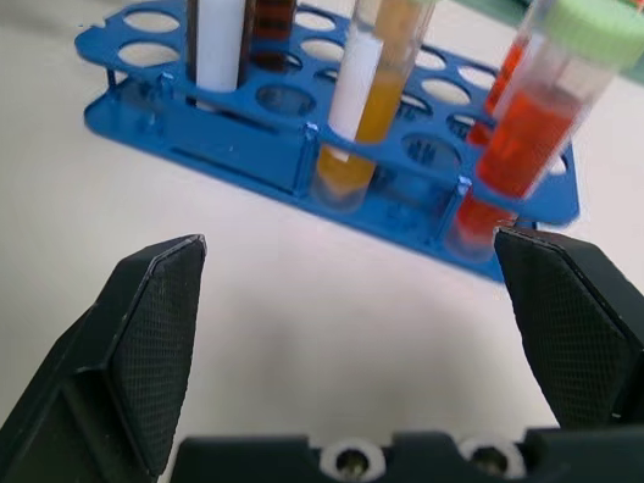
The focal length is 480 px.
<question>Find the difference in distance from the camera, pixel (171, 155) versus pixel (529, 332). Measure in meters. Leave out the unit.</question>
<answer>0.150</answer>
<question>How far does the camera sit from pixel (595, 44), in meters? Leave out the unit.</question>
<answer>0.158</answer>
<question>the depth at pixel (518, 95), in meters? Leave out the unit.</question>
<answer>0.190</answer>
<question>What distance separates pixel (494, 212) from the camera, in meters? Leave out the unit.</question>
<answer>0.215</answer>
